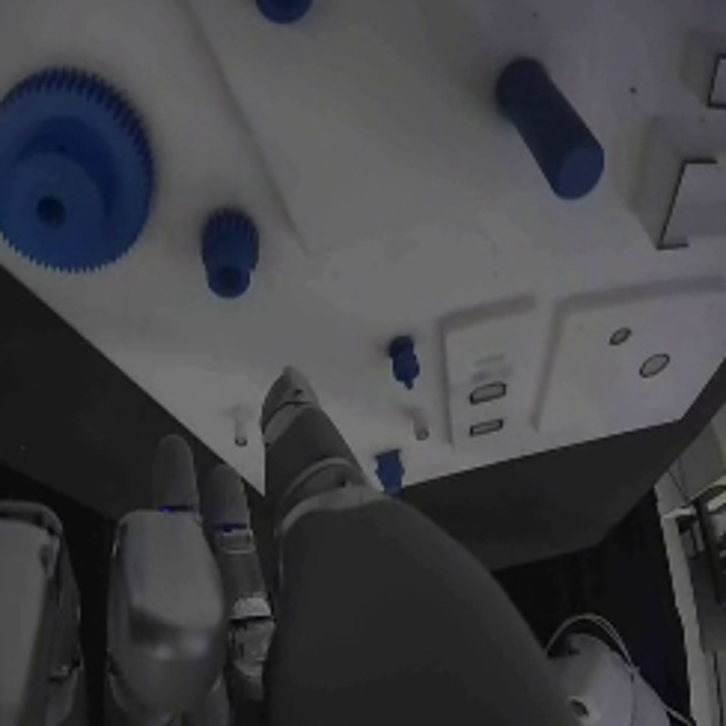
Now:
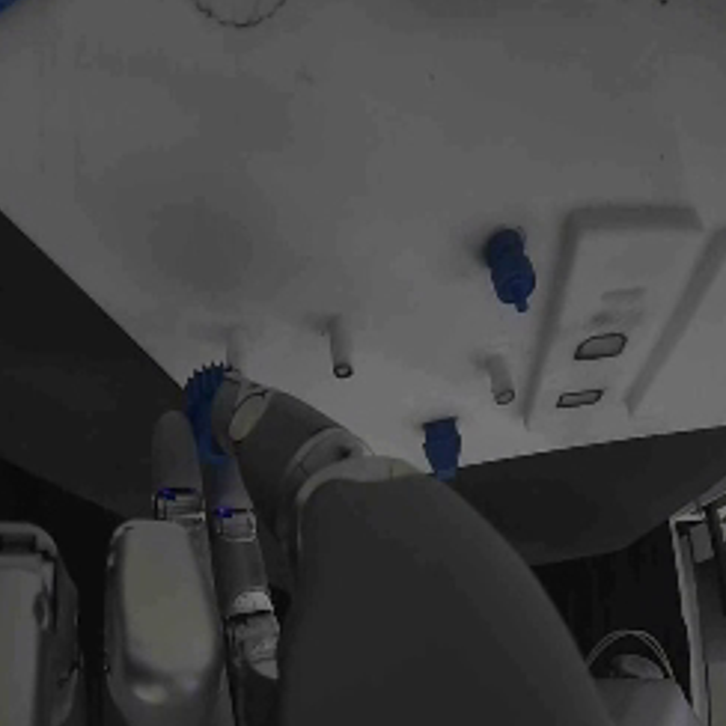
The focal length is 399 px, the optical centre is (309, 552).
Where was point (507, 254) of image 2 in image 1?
[402, 351]
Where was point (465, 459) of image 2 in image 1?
[409, 480]
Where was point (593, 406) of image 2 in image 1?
[501, 430]
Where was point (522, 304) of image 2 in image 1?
[409, 383]
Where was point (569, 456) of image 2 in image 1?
[501, 469]
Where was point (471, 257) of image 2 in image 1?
[382, 353]
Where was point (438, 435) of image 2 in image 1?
[387, 464]
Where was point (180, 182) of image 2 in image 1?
[203, 334]
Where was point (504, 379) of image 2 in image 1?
[422, 422]
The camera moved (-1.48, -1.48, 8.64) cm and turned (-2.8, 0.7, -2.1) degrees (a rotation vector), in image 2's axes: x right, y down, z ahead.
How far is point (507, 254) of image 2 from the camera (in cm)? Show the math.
In image 1: (402, 351)
Lens distortion: too large to triangulate
Depth by eye ≈ 10.4 cm
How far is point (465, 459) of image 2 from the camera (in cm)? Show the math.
In image 1: (409, 480)
Lens distortion: too large to triangulate
Depth by eye ≈ 25.3 cm
